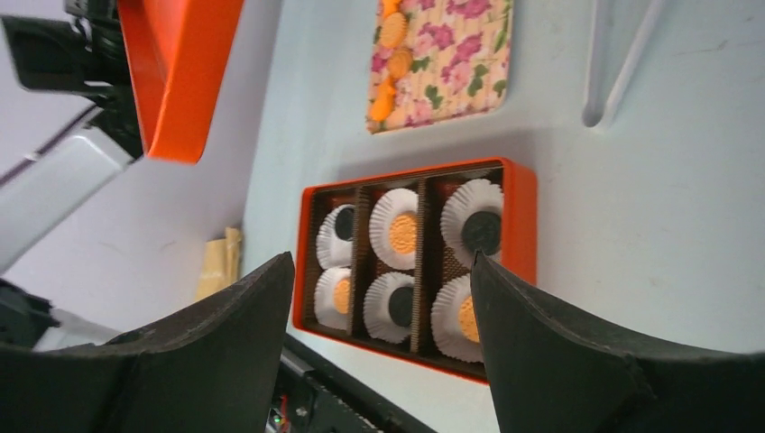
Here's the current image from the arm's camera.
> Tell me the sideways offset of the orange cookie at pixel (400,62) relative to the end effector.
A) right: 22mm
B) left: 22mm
A
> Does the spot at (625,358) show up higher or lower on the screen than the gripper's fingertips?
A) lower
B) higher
A
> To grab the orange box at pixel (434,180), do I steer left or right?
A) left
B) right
B
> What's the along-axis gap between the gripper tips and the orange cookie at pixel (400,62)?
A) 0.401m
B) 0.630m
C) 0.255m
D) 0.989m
A
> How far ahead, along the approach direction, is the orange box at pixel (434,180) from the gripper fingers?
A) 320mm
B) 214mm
B
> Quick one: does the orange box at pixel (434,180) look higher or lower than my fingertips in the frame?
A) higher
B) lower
A
